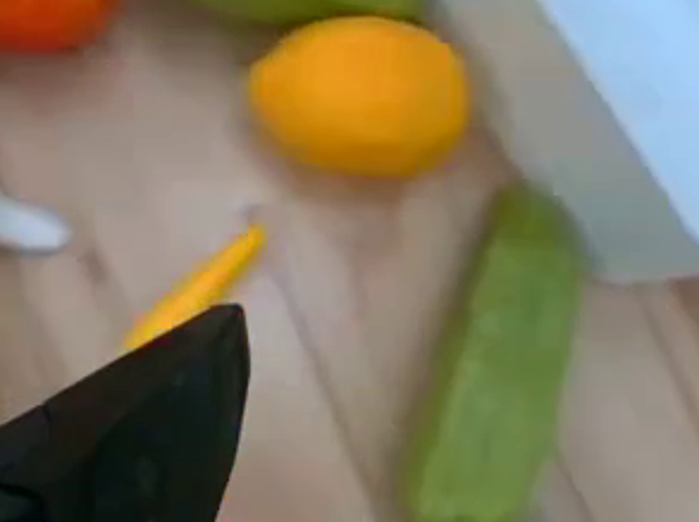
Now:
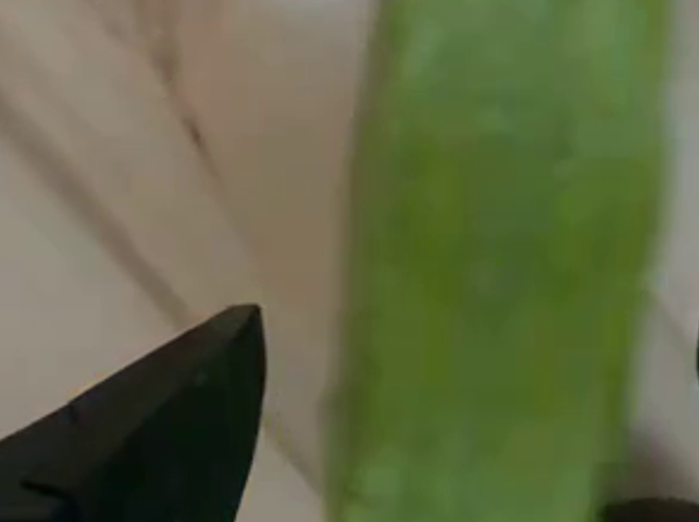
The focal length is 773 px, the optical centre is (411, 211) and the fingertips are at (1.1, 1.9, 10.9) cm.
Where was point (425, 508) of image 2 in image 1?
[454, 479]
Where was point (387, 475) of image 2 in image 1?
[438, 462]
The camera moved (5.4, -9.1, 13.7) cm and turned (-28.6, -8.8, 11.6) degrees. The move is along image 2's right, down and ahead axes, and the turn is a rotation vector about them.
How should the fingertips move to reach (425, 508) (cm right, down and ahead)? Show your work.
Same point in image 1: (454, 479)
Lens distortion: small
Without the rotation = (454, 479) rotated by (28.6, 8.8, -11.6) degrees = (586, 59)
Parallax in y = 59 - 508 = -449 px
Pixels from centre = 59 - 211 = -152 px
Depth = (focal length · move down - pixels from centre · move ahead) / parallax = (773 · (-9.1) - (-152) · 13.7) / (-449) = (-7034.3 - (-2082.4)) / (-449) = -4951.9 / (-449) = 11.0 cm
Right of the camera = (x - centre x) · depth / focal length = (425 - 411) · 11.0 / 773 = 0.2 cm
Down from the camera = (y - centre y) · depth / focal length = (508 - 211) · 11.0 / 773 = 4.2 cm
Offset = (right, down, depth) - fingertips = (0.2, 4.2, 11.0) - (1.1, 1.9, 10.9) = (-0.9, 2.3, 0.1) cm
Between the fingers? no
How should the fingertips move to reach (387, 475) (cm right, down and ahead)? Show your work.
Same point in image 1: (438, 462)
Lens distortion: small
Without the rotation = (438, 462) rotated by (28.6, 8.8, -11.6) degrees = (568, 46)
Parallax in y = 46 - 475 = -429 px
Pixels from centre = 46 - 211 = -165 px
Depth = (focal length · move down - pixels from centre · move ahead) / parallax = (773 · (-9.1) - (-165) · 13.7) / (-429) = (-7034.3 - (-2260.5)) / (-429) = -4773.8 / (-429) = 11.1 cm
Right of the camera = (x - centre x) · depth / focal length = (387 - 411) · 11.1 / 773 = -0.3 cm
Down from the camera = (y - centre y) · depth / focal length = (475 - 211) · 11.1 / 773 = 3.8 cm
Offset = (right, down, depth) - fingertips = (-0.3, 3.8, 11.1) - (1.1, 1.9, 10.9) = (-1.4, 1.9, 0.2) cm
Between the fingers? no
